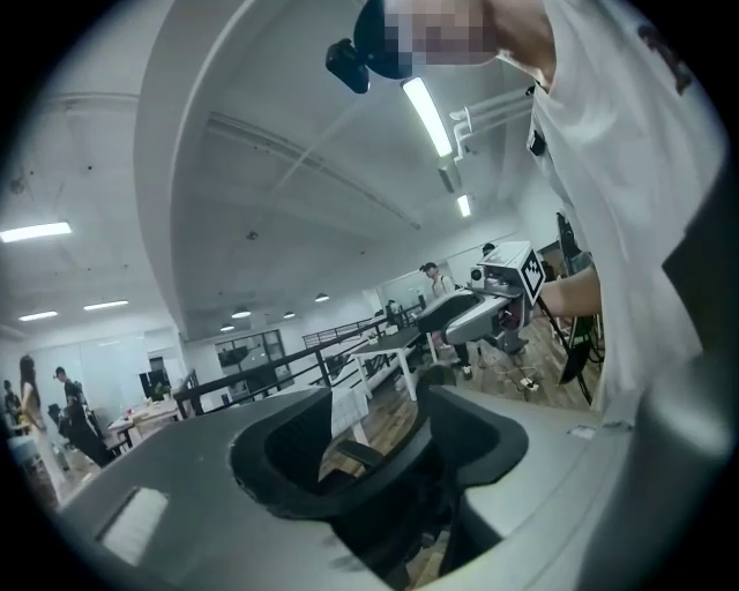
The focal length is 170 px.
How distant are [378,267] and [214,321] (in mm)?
6043

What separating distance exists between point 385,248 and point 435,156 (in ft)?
10.768

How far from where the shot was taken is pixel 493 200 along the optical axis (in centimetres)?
366.0

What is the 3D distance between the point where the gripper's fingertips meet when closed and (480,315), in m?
0.144

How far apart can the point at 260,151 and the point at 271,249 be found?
8.053 feet

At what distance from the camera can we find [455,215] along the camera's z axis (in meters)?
4.447

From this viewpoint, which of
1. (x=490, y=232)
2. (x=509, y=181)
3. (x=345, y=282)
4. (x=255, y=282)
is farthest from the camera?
(x=345, y=282)

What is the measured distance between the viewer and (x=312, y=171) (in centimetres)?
199.6

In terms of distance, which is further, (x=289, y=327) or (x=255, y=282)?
(x=289, y=327)

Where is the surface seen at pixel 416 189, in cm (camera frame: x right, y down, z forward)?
(87.8, -218.4, 317.4)

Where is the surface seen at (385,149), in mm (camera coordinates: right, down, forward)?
(170, -2081, 2027)

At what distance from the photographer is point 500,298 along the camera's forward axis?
0.209 meters

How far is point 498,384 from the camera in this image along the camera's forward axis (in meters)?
1.497

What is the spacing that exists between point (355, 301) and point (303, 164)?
433.8 centimetres

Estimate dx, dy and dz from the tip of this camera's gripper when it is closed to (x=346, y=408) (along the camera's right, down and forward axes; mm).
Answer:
(-165, 621, 842)

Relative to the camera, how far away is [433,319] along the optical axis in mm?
274

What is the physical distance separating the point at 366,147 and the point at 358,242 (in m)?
2.971

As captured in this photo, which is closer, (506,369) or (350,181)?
(506,369)

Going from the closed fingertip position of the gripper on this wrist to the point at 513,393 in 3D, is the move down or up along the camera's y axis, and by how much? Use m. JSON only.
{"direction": "down", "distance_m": 0.855}

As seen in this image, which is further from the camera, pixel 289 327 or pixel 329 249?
pixel 289 327

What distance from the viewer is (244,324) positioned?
557.7 cm

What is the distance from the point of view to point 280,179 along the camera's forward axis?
2.071 m

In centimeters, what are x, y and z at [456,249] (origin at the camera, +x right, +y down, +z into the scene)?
(235.0, -133.1, 455.5)

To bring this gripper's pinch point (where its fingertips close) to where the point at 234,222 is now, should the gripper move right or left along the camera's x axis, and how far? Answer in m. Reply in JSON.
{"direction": "left", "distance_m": 2.413}

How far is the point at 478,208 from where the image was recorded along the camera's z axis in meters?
4.012

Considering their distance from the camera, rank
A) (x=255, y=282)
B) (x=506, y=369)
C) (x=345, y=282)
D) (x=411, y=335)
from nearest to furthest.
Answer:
(x=506, y=369), (x=411, y=335), (x=255, y=282), (x=345, y=282)

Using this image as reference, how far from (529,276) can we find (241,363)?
797.6 centimetres
